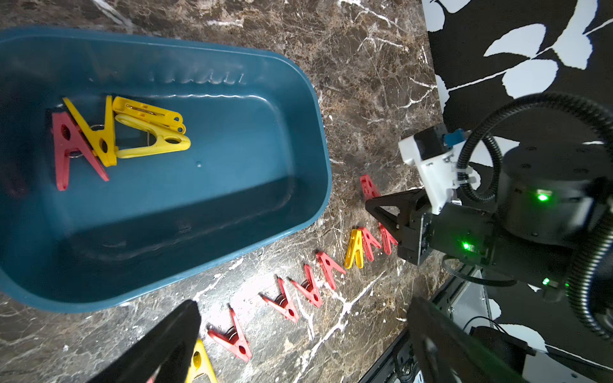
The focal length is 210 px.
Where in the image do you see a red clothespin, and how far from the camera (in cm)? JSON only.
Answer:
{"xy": [71, 149], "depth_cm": 17.0}

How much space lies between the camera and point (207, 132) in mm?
232

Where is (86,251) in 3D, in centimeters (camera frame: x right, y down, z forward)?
(-17.6, 5.1, 17.6)

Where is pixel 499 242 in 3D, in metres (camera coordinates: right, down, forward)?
(0.192, 0.052, 0.207)

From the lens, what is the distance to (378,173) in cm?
38.8

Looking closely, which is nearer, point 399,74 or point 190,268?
point 190,268

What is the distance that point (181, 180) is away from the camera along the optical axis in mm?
217

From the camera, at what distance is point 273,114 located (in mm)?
274

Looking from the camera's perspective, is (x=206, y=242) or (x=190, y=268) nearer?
(x=190, y=268)

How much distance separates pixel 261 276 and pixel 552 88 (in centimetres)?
63.8

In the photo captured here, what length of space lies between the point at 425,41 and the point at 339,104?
0.339 meters

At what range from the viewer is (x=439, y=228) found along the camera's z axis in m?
0.248

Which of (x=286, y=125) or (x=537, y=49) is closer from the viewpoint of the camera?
(x=286, y=125)

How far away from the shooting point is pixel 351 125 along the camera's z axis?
35.7 centimetres

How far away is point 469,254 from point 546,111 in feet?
1.448

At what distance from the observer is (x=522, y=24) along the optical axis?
43.4 cm

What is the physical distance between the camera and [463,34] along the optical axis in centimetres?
50.6

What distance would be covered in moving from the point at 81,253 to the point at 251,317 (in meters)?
0.170
